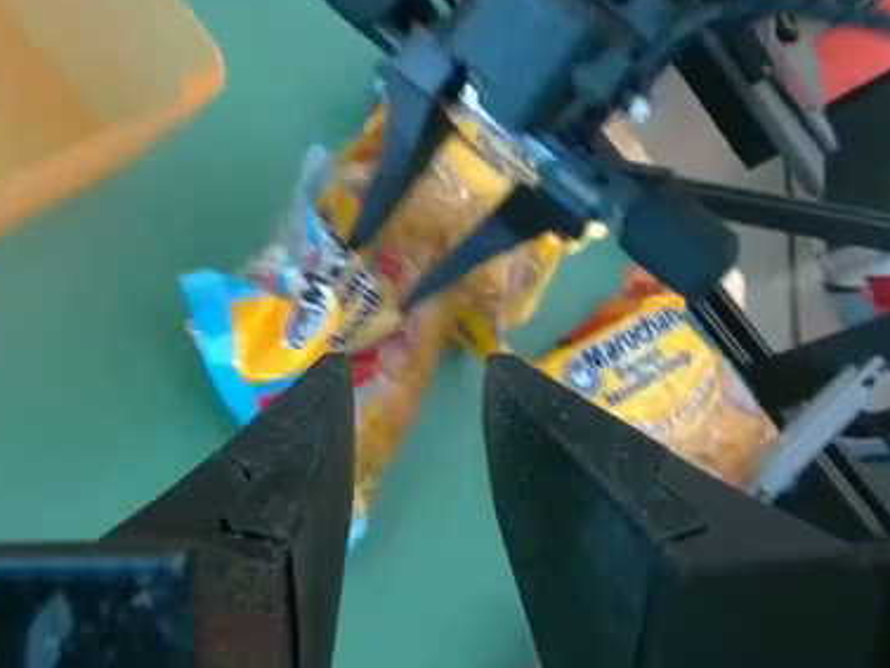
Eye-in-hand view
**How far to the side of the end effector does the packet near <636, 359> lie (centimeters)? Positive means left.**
-15.2

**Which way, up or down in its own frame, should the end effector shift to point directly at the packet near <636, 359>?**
down

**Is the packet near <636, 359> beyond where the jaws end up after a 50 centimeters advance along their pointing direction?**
No.

